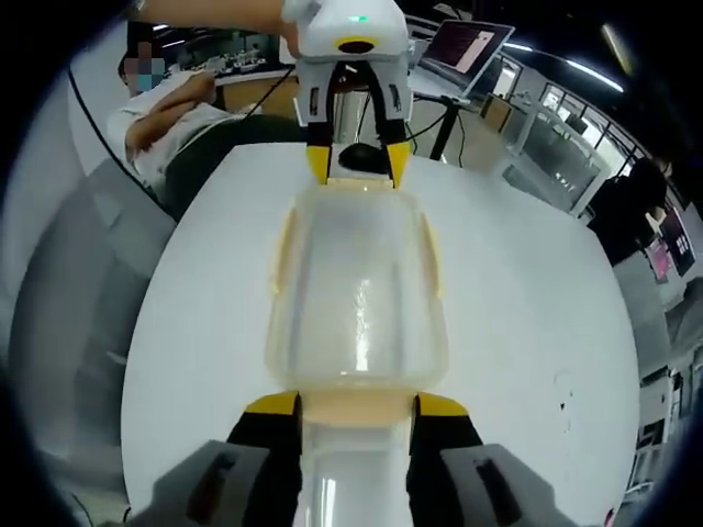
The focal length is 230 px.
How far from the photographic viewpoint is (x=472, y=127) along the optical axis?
99.82 inches

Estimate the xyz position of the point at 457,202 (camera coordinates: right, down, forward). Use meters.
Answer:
(0.182, -0.133, 0.355)

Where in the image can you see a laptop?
(467, 49)

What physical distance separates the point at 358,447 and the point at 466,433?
0.146 metres

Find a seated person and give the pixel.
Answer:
[187,104]

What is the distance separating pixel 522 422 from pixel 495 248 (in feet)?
0.840

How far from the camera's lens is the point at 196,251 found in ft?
0.840

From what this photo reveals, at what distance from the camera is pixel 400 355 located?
18.4cm

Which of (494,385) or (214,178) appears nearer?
(494,385)

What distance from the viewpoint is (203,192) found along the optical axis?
31.7 cm

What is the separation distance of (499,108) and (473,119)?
1.912 ft

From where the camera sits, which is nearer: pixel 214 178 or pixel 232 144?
pixel 214 178

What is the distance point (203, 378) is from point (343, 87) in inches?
12.65

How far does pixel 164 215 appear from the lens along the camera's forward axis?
25.5cm

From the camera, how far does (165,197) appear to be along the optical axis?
1.898 feet

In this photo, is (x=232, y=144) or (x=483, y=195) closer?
(x=483, y=195)

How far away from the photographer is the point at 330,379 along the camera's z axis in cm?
16.2

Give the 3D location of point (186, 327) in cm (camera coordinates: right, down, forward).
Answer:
(-18.5, 5.4, 20.6)

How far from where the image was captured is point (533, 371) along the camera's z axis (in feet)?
0.699
